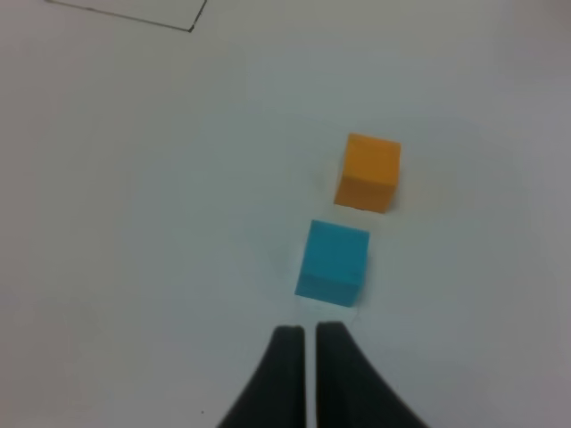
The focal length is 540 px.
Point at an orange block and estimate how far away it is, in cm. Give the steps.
Pixel: (371, 165)
Endpoints: (362, 208), (377, 139)
Span in pixels = √((377 - 362)² + (208 - 139)²) = 71 px
Actual span ≈ 5.3 cm
Distance = focal length · actual span / span in pixels = 540 · 5.3 / 71 = 40.3 cm
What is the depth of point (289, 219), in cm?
40.3
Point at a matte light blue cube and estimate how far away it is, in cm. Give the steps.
Pixel: (332, 275)
Endpoints: (326, 301), (343, 227)
Span in pixels = √((343 - 326)² + (301 - 227)²) = 76 px
Actual span ≈ 5.1 cm
Distance = focal length · actual span / span in pixels = 540 · 5.1 / 76 = 36.2 cm
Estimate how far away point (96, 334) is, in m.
0.34
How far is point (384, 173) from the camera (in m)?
0.39
